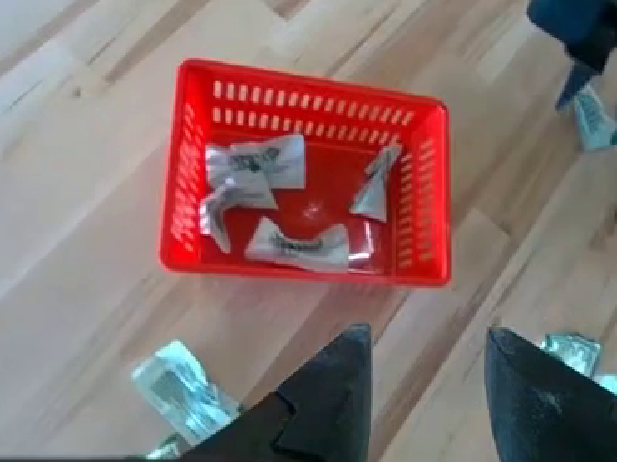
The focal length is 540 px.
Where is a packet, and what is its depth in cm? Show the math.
Position in the image: (318, 255)
Edge pixels: (250, 241), (348, 249)
Apparent span = √((348 − 250)² + (249 − 241)²) = 98 px
True span ≈ 5.9 cm
Distance = focal length × true span / apparent span = 540 × 5.9 / 98 = 32.5 cm
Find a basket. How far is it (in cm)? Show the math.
Position in the image: (240, 102)
Edge pixels: (168, 164), (447, 183)
Apparent span = √((447 − 168)² + (183 − 164)²) = 280 px
True span ≈ 15.0 cm
Distance = focal length × true span / apparent span = 540 × 15.0 / 280 = 28.9 cm
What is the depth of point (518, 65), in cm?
41.7
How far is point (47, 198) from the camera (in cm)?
29.7
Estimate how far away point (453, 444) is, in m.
0.341
